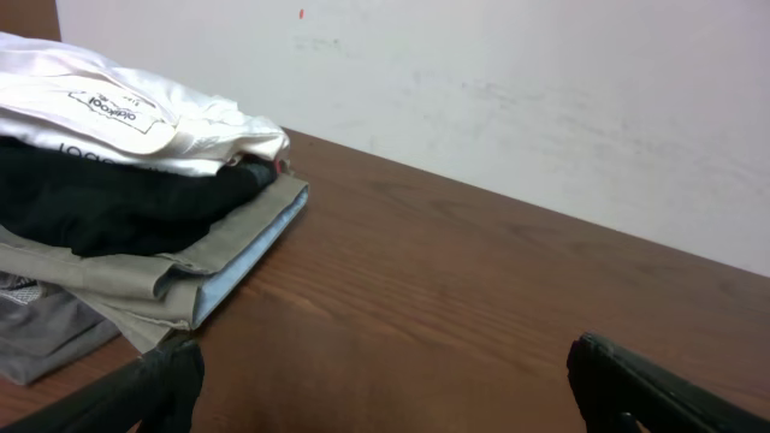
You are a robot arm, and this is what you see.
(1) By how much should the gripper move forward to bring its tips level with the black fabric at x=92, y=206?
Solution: ~14.2 cm
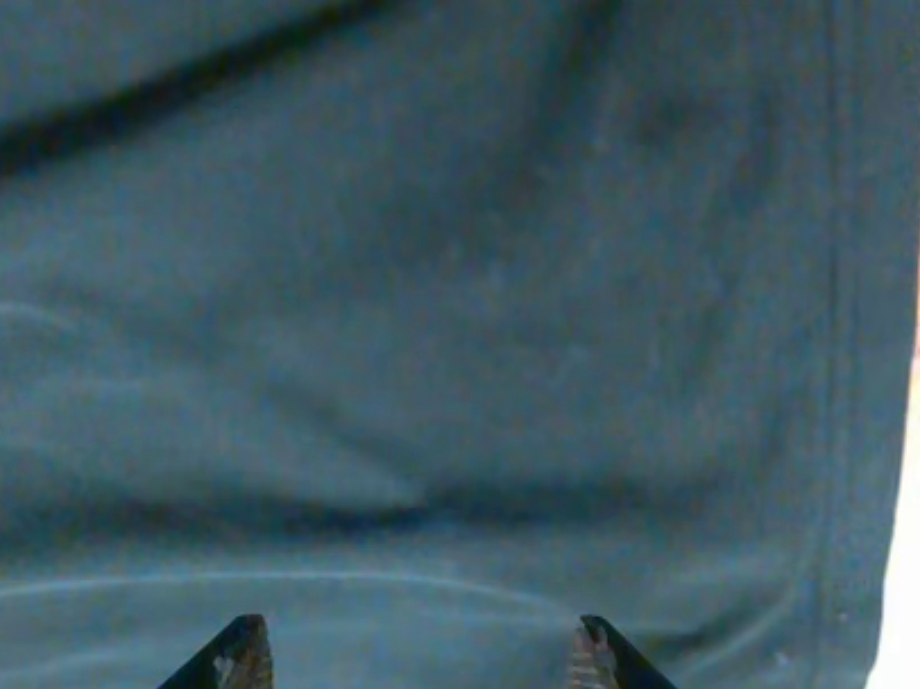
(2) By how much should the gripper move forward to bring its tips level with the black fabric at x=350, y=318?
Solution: ~11.0 cm
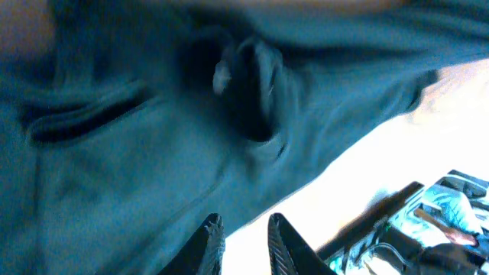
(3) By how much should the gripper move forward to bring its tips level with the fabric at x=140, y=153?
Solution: ~9.3 cm
